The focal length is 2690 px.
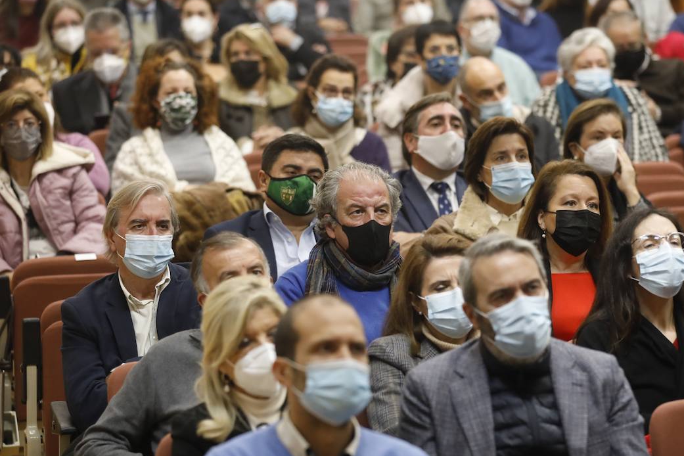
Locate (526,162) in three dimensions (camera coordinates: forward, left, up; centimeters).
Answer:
(893, -61, 22)

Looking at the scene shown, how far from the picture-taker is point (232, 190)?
10.2 metres

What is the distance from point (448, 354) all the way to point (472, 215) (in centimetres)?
291

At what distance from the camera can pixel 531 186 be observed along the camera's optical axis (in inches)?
352

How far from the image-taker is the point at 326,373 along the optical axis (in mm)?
4828

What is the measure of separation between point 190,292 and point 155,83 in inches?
147

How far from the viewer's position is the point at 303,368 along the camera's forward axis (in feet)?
16.0

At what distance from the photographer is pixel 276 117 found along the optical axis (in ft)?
42.8

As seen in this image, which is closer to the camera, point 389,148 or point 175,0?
point 389,148

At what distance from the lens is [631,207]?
31.2 ft

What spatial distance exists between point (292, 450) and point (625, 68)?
8882 mm

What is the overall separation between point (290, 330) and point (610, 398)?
3.82 feet

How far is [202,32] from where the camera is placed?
15377 millimetres

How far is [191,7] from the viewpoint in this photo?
15376 millimetres

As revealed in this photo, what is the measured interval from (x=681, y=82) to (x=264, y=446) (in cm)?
895

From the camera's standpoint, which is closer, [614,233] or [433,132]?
[614,233]

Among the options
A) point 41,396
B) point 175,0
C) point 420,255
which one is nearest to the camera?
point 420,255

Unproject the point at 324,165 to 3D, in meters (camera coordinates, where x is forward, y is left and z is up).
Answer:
(8.95, 0.06, 0.21)

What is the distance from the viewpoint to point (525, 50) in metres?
16.3

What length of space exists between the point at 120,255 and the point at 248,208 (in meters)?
2.42

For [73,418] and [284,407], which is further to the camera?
[73,418]

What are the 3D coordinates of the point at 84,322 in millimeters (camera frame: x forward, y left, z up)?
(7431, 709, -261)

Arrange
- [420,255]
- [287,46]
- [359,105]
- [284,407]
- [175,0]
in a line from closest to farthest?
[284,407] < [420,255] < [359,105] < [287,46] < [175,0]
